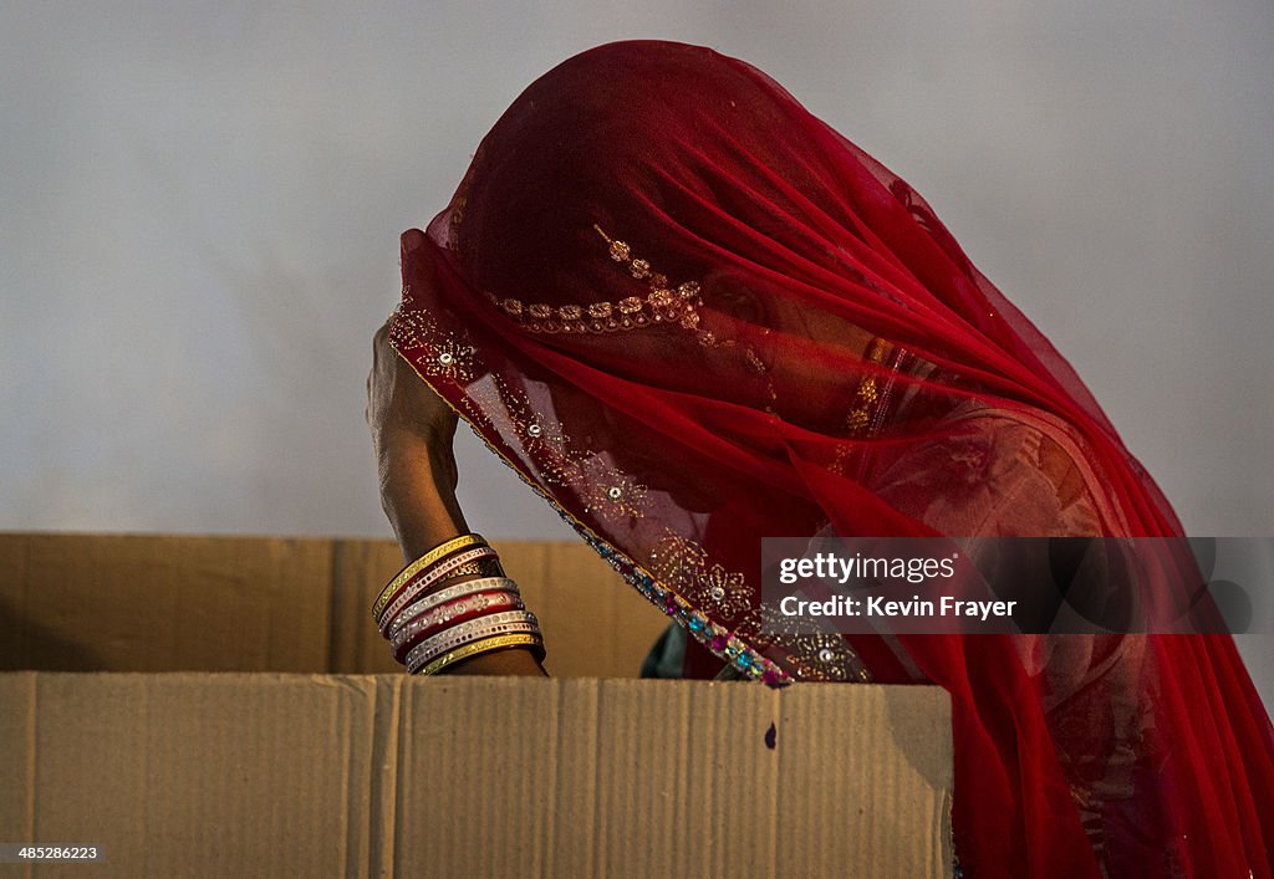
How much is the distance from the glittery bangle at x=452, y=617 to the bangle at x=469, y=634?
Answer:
roughly 0.5 inches
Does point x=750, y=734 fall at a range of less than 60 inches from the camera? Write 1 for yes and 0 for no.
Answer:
1
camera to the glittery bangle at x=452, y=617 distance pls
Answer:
roughly 34.6 inches
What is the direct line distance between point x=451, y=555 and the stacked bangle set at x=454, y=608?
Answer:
roughly 1.1 inches
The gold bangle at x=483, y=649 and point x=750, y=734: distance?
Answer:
roughly 5.9 inches
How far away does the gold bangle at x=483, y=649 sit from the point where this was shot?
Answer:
roughly 34.3 inches
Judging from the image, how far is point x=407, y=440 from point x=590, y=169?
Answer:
roughly 6.3 inches
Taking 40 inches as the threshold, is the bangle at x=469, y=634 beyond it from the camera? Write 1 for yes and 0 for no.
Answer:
0
